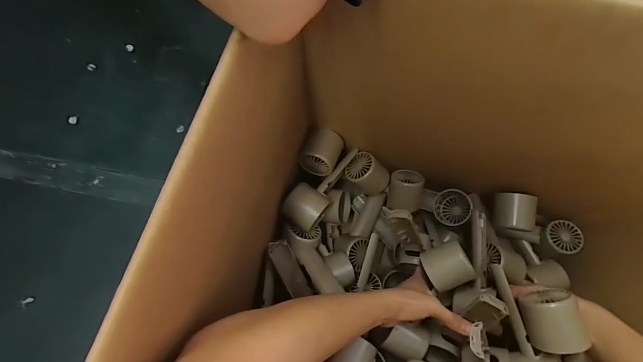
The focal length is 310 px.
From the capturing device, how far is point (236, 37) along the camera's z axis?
0.609 feet

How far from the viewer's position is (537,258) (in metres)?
0.52

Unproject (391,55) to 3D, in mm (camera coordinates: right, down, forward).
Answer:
(62, -112, 276)

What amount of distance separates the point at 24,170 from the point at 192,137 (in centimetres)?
24.3

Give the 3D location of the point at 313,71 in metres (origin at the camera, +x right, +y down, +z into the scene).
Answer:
(-0.008, -0.119, 0.339)

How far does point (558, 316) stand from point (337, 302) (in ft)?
0.81

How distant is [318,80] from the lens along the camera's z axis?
1.152ft

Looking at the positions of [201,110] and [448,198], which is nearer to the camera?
[201,110]

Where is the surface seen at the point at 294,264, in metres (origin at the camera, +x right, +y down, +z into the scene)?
(-0.038, 0.121, 0.448)

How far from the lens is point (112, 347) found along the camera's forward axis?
0.495ft

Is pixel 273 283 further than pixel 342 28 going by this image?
Yes

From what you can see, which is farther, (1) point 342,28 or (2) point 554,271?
(2) point 554,271

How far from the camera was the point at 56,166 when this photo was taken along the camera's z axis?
11.42 inches

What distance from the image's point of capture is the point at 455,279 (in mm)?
391

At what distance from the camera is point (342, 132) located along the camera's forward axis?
0.47 meters

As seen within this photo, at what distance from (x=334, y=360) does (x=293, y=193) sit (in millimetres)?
217

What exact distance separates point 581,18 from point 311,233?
36.2 cm

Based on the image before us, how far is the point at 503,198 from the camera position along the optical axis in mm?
480

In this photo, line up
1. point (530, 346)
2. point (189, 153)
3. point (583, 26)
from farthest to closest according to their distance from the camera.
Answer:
point (530, 346), point (583, 26), point (189, 153)

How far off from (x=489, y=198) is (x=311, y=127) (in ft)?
1.06

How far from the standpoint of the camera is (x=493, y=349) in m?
0.38

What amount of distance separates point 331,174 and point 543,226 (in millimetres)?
365

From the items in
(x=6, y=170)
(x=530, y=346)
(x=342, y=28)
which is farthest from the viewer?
(x=530, y=346)
